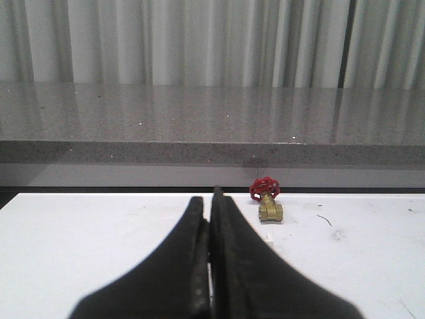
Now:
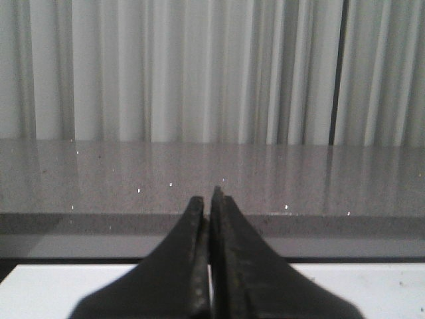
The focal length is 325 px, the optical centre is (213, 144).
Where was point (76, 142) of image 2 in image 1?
[75, 84]
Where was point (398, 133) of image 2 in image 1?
[410, 75]
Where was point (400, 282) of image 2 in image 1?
[410, 209]
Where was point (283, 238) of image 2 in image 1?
[290, 169]
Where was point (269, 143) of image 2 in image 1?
[275, 86]
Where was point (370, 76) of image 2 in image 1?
[385, 13]
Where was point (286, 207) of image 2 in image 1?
[293, 137]
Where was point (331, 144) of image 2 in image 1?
[340, 87]
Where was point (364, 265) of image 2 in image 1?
[372, 195]
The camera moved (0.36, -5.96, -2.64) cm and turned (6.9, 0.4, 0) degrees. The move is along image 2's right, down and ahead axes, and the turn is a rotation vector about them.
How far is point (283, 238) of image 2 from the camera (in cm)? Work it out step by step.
Match in image 1: (290, 169)
Lens distortion: small
Without the rotation = (290, 169) rotated by (-6.9, -0.4, 0) degrees = (289, 209)
Parallax in y = 209 - 238 = -29 px
Pixels from centre = 209 - 144 = 65 px
Depth = (focal length * move down - pixels from centre * move ahead) / parallax = (325 * (-5.96) - 65 * (-2.64)) / (-29) = (-1937 - (-171.6)) / (-29) = -1765.4 / (-29) = 60.9 cm
